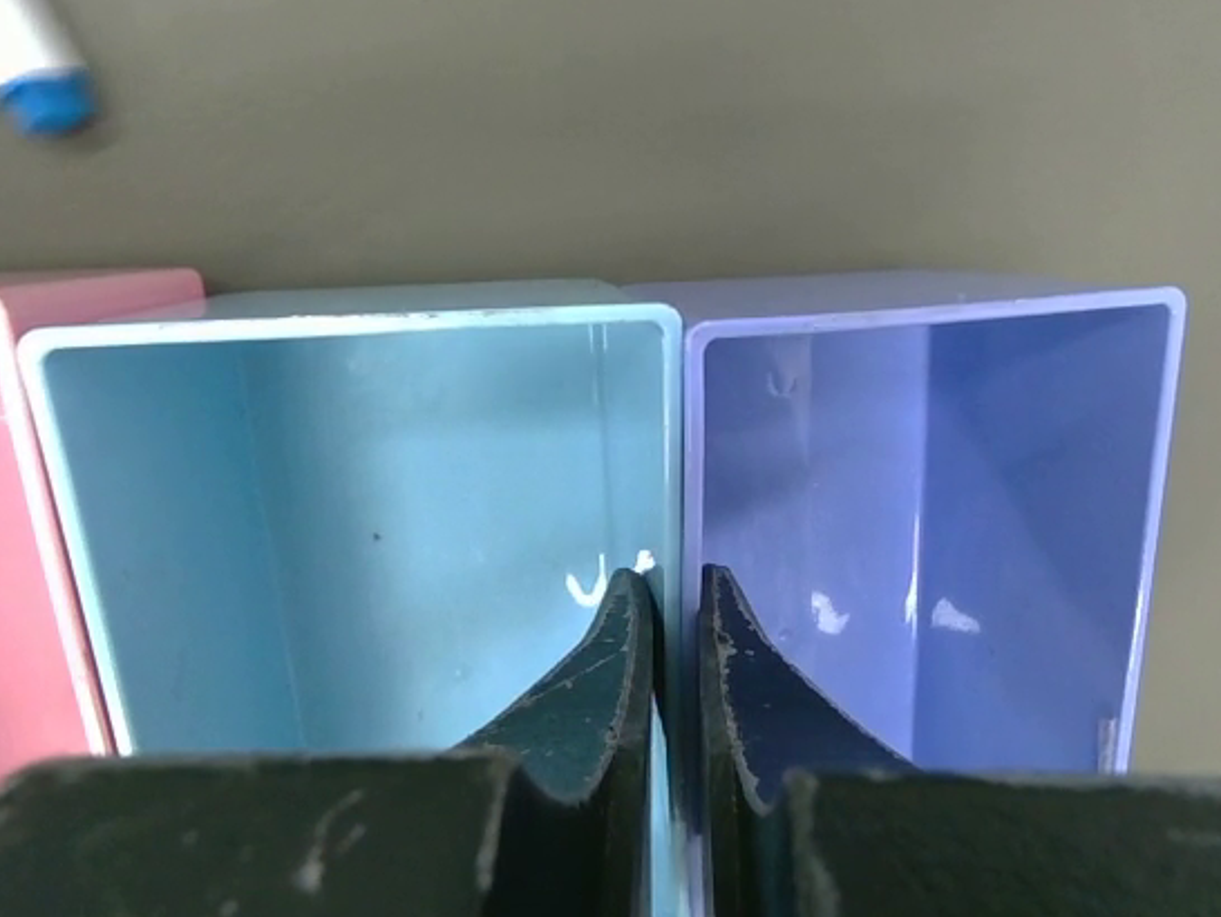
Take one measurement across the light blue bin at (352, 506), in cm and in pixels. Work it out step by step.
Real size ≈ 7.5 cm
Edge pixels: (65, 531), (678, 508)
Size in pixels = √((678 − 65)² + (531 − 508)²) = 613 px
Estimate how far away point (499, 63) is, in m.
0.161
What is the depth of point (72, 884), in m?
0.031
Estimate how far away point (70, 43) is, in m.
0.145
